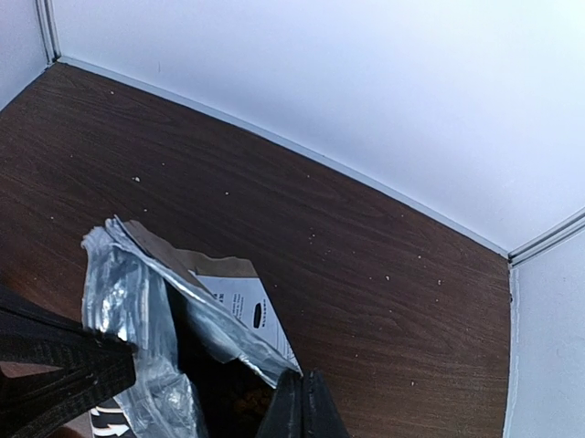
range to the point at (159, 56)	18.4 in
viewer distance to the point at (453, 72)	14.6 in
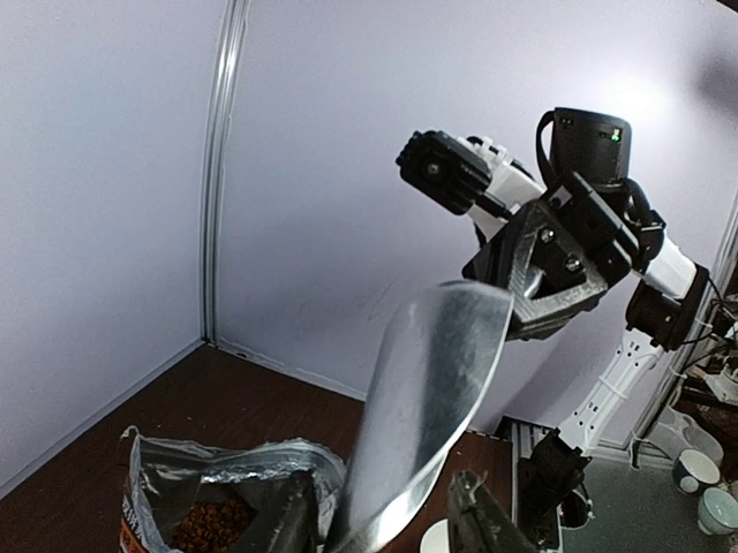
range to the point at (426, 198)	26.3 in
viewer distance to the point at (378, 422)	3.9 in
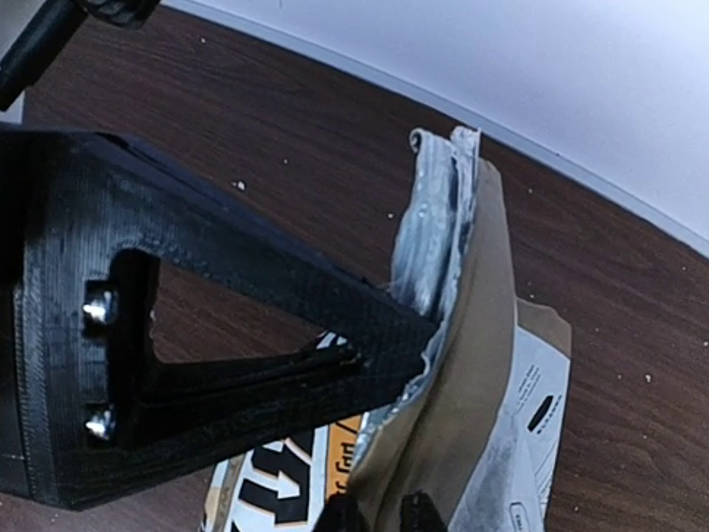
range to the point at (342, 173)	18.1 in
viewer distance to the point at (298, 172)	18.0 in
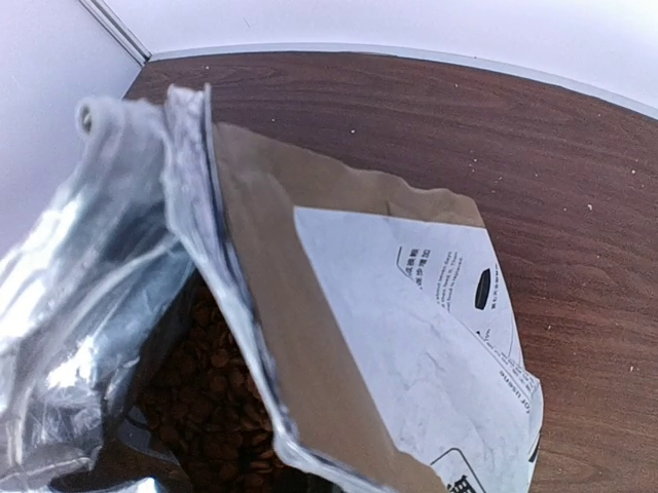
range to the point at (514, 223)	12.4 in
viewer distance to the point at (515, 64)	14.8 in
